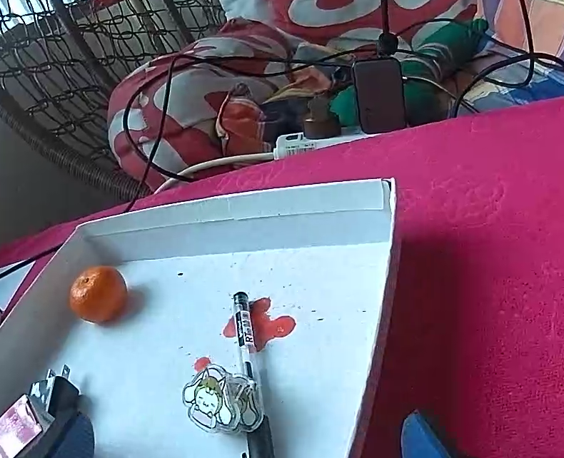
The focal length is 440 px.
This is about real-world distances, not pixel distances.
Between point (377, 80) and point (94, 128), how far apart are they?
350 mm

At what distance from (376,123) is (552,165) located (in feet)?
0.527

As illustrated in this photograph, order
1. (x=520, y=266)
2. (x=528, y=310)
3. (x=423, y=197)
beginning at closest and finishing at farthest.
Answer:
(x=528, y=310) → (x=520, y=266) → (x=423, y=197)

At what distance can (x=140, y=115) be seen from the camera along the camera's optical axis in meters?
0.423

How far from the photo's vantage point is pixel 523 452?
0.128 metres

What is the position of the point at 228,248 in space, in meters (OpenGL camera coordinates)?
(-0.035, -0.013, -0.287)

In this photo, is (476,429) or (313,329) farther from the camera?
(313,329)

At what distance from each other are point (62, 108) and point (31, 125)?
7.2cm

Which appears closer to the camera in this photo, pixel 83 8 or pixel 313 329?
pixel 313 329

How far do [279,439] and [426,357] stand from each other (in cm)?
7.3

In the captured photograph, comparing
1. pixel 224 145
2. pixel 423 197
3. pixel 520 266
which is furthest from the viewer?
pixel 224 145

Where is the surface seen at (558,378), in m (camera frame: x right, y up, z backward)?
(0.113, -0.055, -0.144)

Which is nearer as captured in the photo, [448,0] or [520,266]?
[520,266]

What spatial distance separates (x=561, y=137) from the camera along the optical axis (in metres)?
0.258

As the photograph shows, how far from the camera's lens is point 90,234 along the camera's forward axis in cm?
32.7

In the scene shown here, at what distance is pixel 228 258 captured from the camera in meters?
0.284

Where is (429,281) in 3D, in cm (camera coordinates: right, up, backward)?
(7.4, -2.5, -21.1)

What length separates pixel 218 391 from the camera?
0.178m

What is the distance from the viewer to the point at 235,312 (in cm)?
23.9

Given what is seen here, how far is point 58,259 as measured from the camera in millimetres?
306

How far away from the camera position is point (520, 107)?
305mm

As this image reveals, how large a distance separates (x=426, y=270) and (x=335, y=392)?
80 millimetres

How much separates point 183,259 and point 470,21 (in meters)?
0.517
